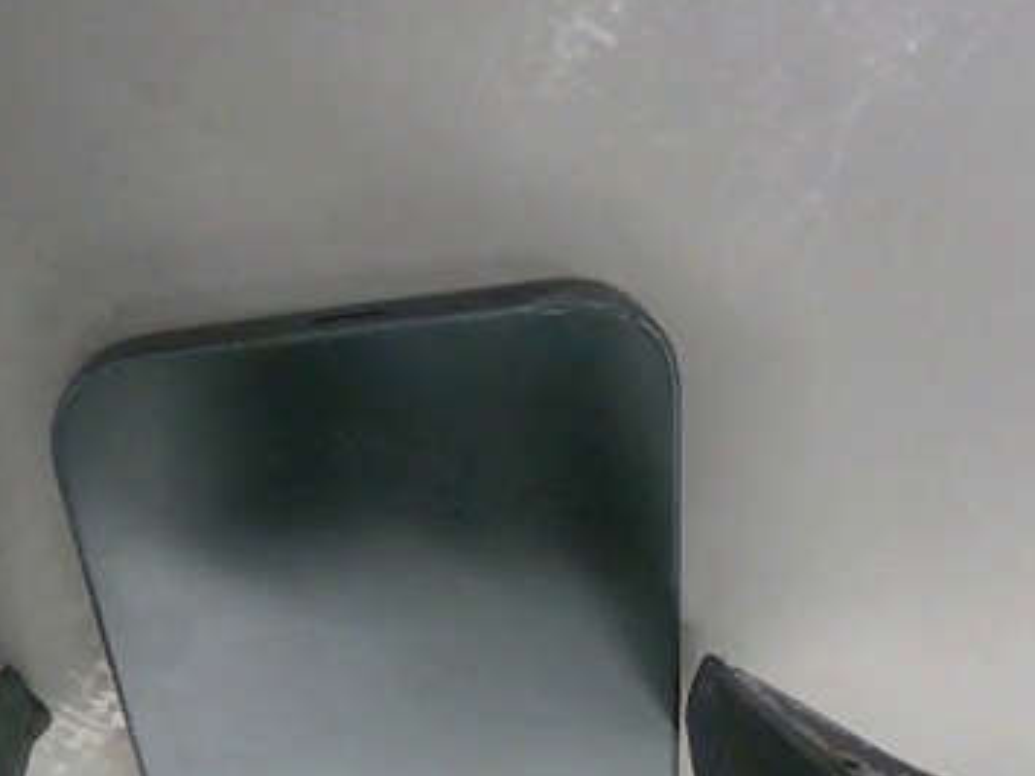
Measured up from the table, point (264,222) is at 0.0 cm.
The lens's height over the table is 12.5 cm.
